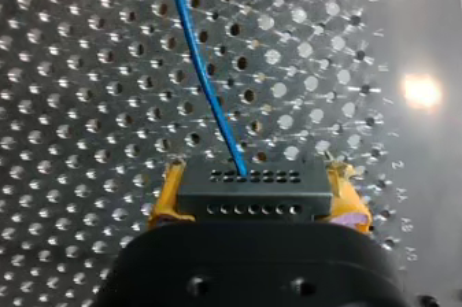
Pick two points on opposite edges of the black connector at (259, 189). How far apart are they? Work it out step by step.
Actual span ~ 4.1 cm
Edge pixels: (178, 188), (331, 190)
Span in pixels = sqrt((331 - 178)**2 + (190 - 188)**2) = 153 px
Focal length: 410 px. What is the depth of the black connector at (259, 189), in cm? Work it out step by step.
Distance from the camera = focal length * actual span / span in pixels = 410 * 4.1 / 153 = 11.0 cm
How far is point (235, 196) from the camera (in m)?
0.110
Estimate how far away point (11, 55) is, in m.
0.262
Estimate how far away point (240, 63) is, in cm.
26.6
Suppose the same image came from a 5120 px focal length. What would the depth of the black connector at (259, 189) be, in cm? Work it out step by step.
Distance from the camera = focal length * actual span / span in pixels = 5120 * 4.1 / 153 = 137.2 cm
